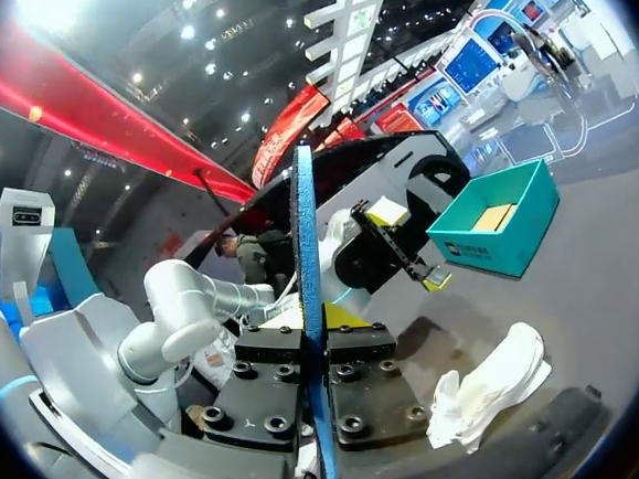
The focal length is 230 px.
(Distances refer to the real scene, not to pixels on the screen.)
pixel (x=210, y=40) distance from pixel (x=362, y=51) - 4.89m
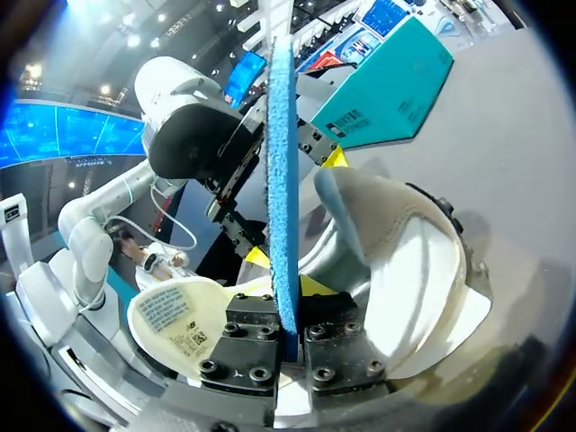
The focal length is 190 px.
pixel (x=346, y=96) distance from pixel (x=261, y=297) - 0.33m
